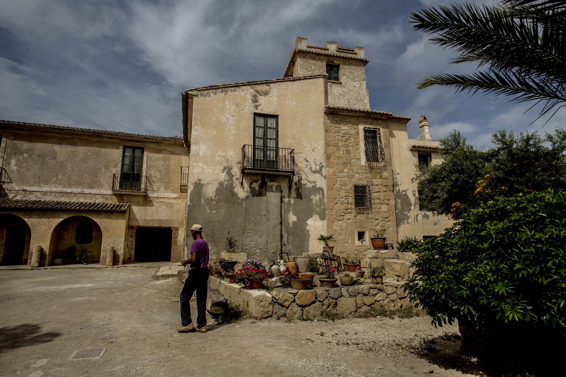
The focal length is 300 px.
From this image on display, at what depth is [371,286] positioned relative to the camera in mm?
7496

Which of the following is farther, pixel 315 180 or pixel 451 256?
pixel 315 180

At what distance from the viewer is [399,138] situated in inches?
589

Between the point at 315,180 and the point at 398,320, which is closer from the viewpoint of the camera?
the point at 398,320

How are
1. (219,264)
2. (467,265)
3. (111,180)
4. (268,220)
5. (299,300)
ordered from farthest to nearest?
(111,180) > (268,220) > (219,264) > (299,300) > (467,265)

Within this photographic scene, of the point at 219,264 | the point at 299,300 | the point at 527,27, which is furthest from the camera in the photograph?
the point at 219,264

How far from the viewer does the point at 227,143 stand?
1273 centimetres

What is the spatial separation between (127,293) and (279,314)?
4731 mm

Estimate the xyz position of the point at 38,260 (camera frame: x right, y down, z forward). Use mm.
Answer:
(-11539, 3373, 14227)

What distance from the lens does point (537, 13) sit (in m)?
4.45

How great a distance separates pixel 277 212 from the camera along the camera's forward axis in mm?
12664

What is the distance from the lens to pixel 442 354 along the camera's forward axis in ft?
15.1

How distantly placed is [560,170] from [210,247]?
12450 mm

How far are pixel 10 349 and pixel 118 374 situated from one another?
2070mm

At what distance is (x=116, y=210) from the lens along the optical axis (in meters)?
15.5

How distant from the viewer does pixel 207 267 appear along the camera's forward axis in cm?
562

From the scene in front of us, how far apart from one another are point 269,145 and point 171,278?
6.63 metres

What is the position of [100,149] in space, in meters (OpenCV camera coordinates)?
(-10.36, -2.21, 17.12)

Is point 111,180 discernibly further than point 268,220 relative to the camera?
Yes

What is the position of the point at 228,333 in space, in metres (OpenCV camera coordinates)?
(-0.97, 2.59, 5.40)

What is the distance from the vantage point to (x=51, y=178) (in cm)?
1620

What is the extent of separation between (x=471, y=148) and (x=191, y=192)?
1185cm

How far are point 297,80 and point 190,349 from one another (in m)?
12.2
